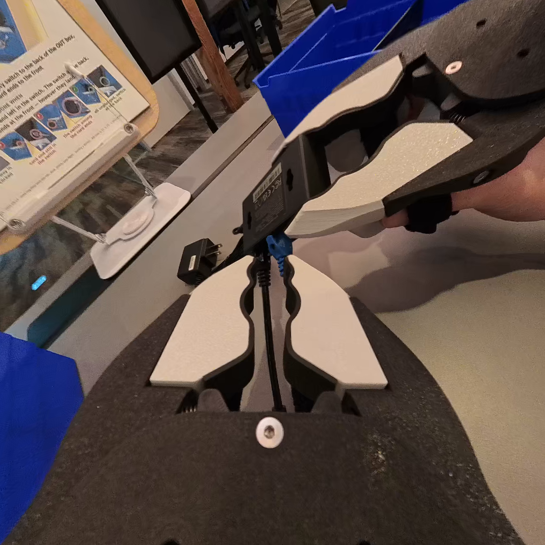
What distance separates pixel <195, 253> from pixel <95, 196>?
1. 4.09 m
2. 6.13 m
1

What distance separates pixel <64, 240> from pixel <137, 374>?
1. 3.91 m
2. 7.57 m
1

What distance separates pixel <125, 182> from pixel <33, 251>?
1. 0.89 m
2. 5.90 m
3. 1.68 m
4. 3.15 m
3

What distance is pixel <137, 374> from the camera at?
1. 0.04 m
2. 0.06 m
2

Quick one: pixel <195, 253> or pixel <64, 240>, which is farther out from the camera?
1. pixel <195, 253>
2. pixel <64, 240>
2

In terms of distance from the camera, does pixel <125, 182> exceed pixel <113, 43>?
1. Yes
2. No
1

